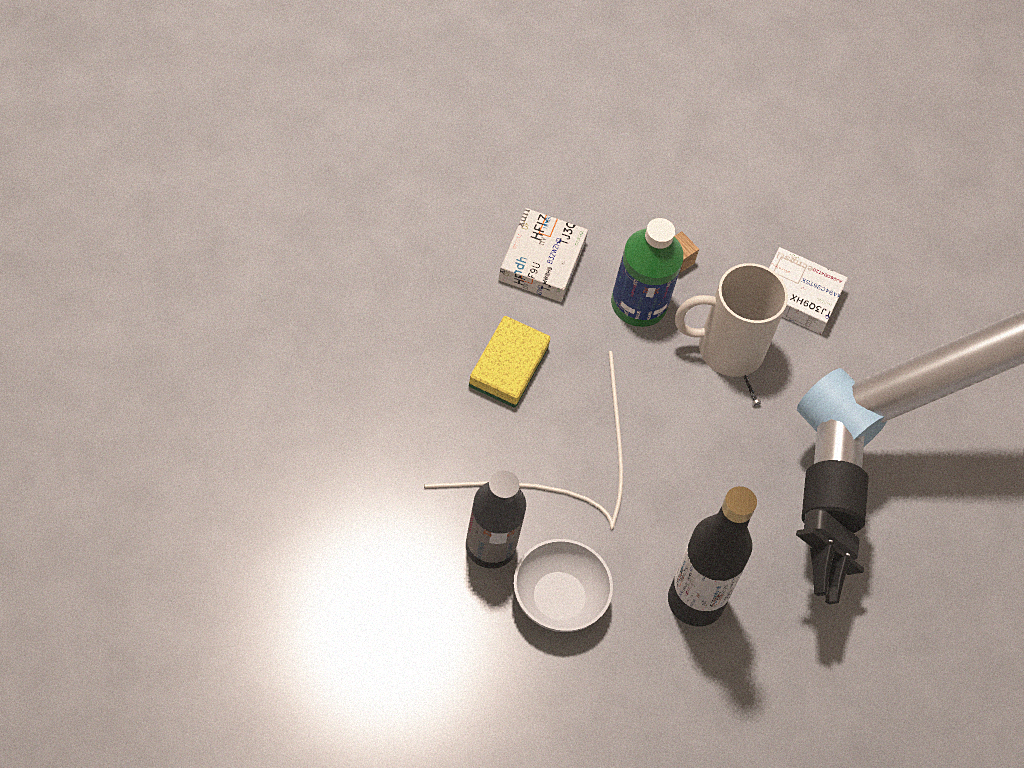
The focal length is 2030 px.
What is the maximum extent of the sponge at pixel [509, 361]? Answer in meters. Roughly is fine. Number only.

0.1

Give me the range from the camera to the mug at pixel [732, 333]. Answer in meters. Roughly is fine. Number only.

2.2

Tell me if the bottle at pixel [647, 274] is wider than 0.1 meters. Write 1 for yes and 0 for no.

0

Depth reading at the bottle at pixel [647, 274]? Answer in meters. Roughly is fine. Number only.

2.2

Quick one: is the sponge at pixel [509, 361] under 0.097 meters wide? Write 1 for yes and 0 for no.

1

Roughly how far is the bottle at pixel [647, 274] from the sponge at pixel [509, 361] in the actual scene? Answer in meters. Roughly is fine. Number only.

0.2

